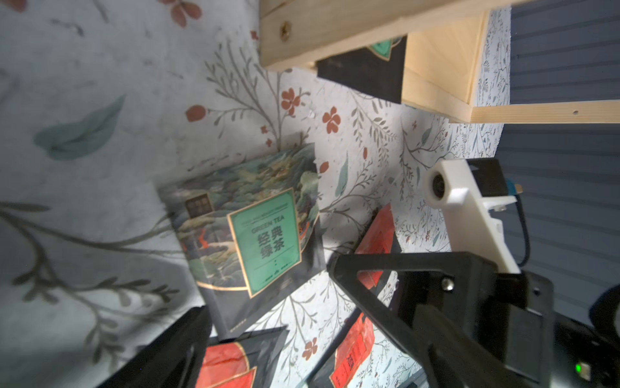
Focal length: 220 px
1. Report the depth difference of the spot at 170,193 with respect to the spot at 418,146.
about -160 mm
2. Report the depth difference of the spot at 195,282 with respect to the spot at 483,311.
about -21 mm
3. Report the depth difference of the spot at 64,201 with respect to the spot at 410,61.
about -86 mm
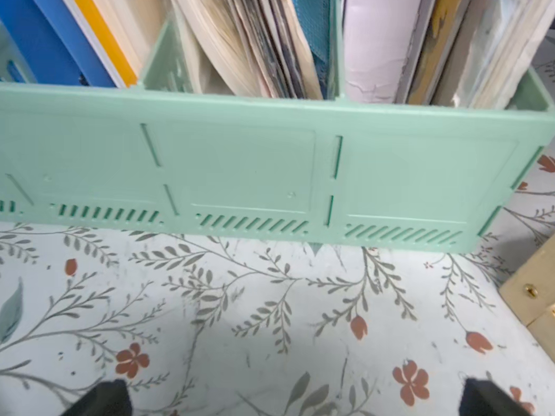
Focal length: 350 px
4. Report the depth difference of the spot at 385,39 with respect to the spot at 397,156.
about 48 mm
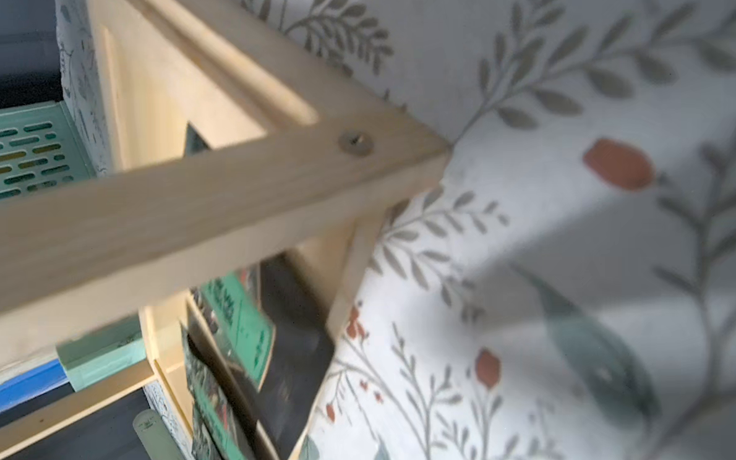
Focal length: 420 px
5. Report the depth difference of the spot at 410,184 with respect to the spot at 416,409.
about -37 mm
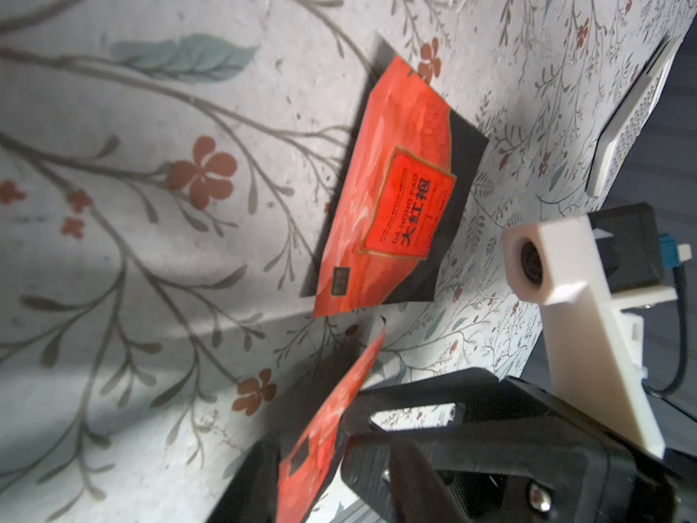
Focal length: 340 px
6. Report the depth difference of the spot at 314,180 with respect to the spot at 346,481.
about -30 mm
